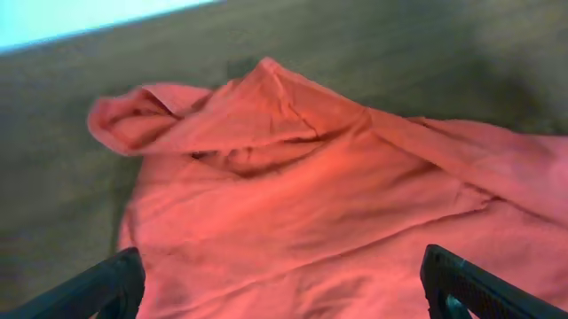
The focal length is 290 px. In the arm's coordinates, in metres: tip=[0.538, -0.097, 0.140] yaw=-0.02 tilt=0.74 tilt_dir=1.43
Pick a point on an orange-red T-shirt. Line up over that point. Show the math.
Orange-red T-shirt: pixel (337, 204)
Going straight down, the gripper lands at: (262, 249)
Offset right in the picture ≈ 0.062 m
Offset up in the picture ≈ 0.037 m
Picture right, in the arm's axes = (cos(yaw), sin(yaw)) = (cos(-0.02), sin(-0.02)) = (1.000, -0.020)
Picture up, in the arm's axes = (-sin(yaw), cos(yaw)) = (0.020, 1.000)
Move = offset right · picture right + offset up · picture up = 0.062 · (1.000, -0.020) + 0.037 · (0.020, 1.000) = (0.063, 0.036) m
Target = tip + move = (0.538, -0.097) + (0.063, 0.036) = (0.601, -0.061) m
Length of the move = √(0.063² + 0.036²) = 0.073 m
Already lined up (within 0.02 m)? 0.073 ≥ 0.02, so no
